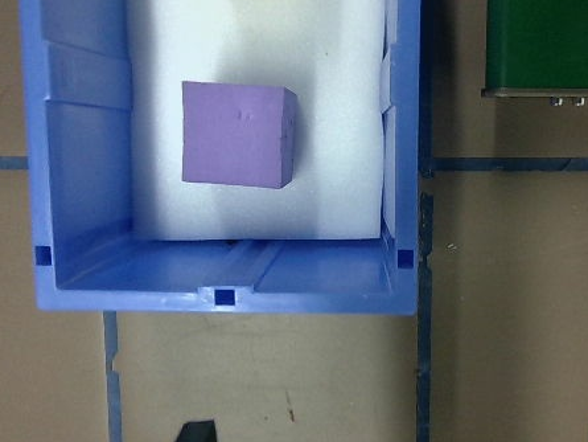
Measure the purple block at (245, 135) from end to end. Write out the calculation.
Real size ≈ 6.5 cm
Edges: (183, 132), (292, 138)
Apparent size = √((292 - 183)² + (138 - 132)²) = 109 px
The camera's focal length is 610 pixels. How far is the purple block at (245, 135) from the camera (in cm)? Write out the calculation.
Distance from the camera = focal length · real size / apparent size = 610 · 6.5 / 109 = 36.4 cm
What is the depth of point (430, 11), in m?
0.435
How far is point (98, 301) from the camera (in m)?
0.338
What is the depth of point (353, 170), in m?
0.418
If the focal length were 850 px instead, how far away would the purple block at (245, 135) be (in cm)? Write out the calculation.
Distance from the camera = focal length · real size / apparent size = 850 · 6.5 / 109 = 50.7 cm
